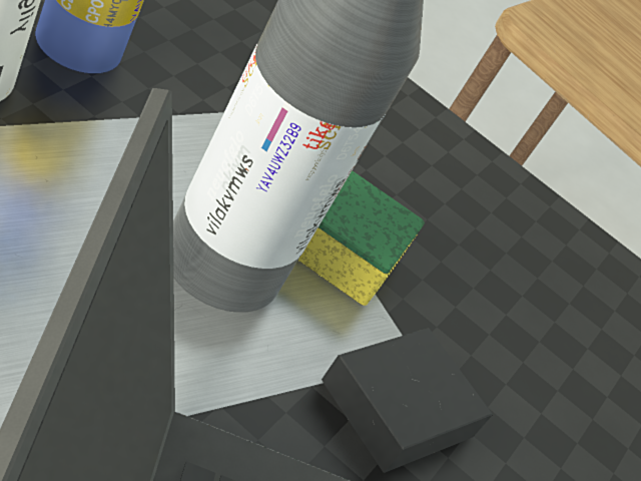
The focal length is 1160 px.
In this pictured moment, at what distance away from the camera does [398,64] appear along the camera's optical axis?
567mm

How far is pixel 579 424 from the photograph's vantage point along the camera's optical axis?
0.737m

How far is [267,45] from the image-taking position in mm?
580

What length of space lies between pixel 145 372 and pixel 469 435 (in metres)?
0.249

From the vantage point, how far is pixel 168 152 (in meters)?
0.482

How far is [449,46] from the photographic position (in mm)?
2294

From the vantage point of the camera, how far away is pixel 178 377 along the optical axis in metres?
0.629

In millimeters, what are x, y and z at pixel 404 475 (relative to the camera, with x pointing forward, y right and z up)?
(648, 46, -131)

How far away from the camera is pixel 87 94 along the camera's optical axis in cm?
75.7

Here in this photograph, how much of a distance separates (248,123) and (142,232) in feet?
0.530

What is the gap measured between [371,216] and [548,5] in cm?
88.2

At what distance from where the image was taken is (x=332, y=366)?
2.167 feet

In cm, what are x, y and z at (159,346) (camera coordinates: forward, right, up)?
(52.4, -7.3, -4.8)

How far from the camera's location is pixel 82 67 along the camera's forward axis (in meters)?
0.767

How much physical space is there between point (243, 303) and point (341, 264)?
74 mm

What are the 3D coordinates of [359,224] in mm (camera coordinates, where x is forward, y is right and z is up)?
(719, 24, 10)

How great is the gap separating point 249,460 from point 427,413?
112mm
